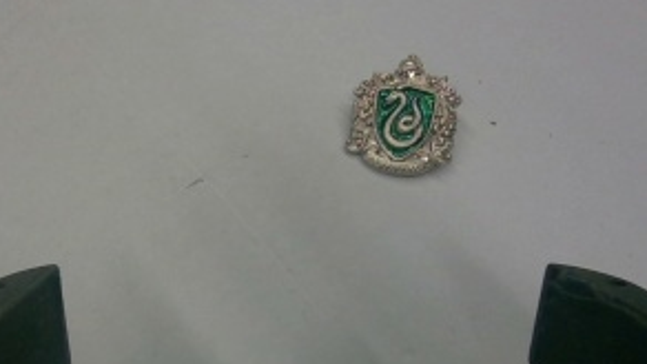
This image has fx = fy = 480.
For a two-finger grasp, how wide is the small badge? Give it in centimetres. Answer in a sentence. It measures about 3.2cm.
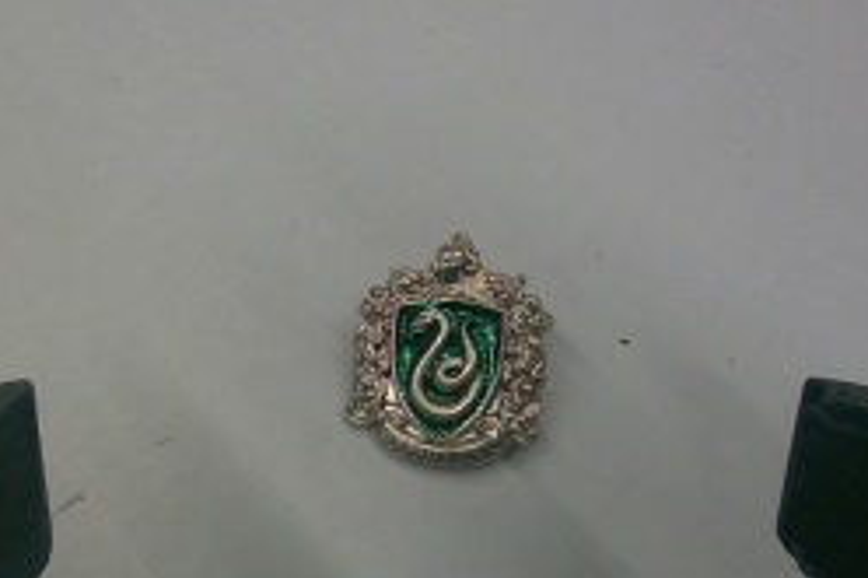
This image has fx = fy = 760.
For a two-finger grasp, how wide is the little crest badge? Give it in centimetres. Answer in a sentence. It measures about 3.2cm.
